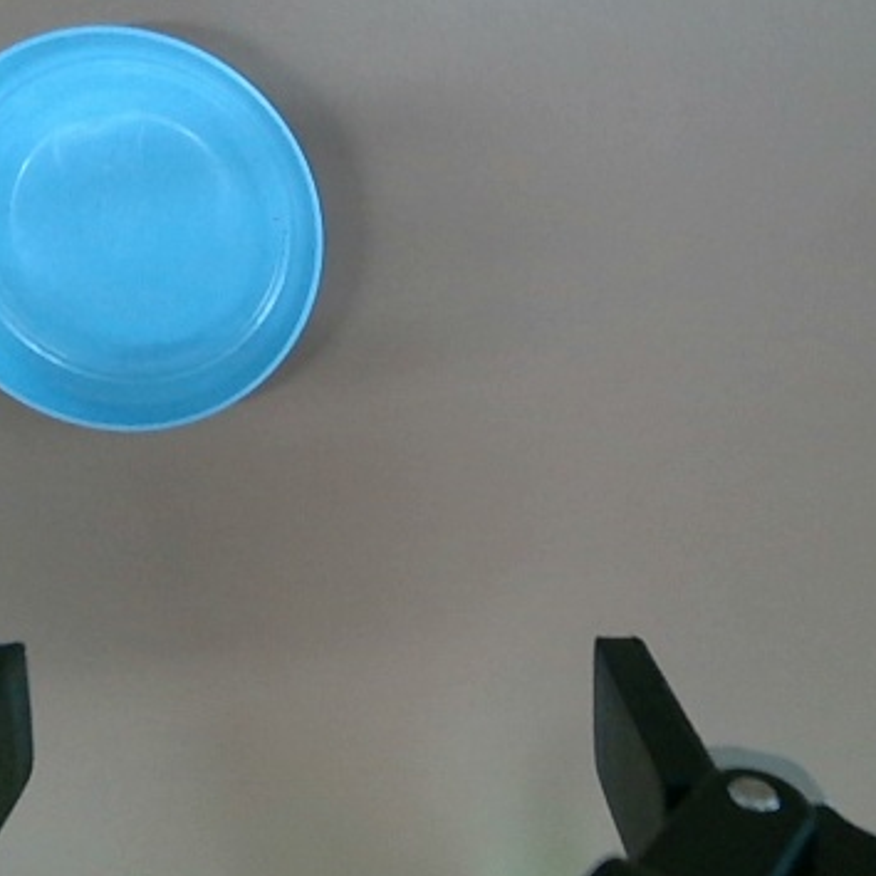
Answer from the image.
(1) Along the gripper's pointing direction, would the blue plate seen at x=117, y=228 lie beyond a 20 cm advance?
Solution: Yep.
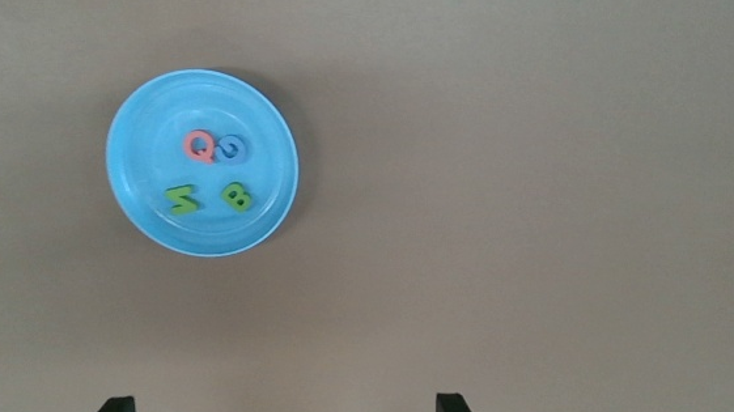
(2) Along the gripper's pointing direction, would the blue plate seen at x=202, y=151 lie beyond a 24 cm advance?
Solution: Yep.
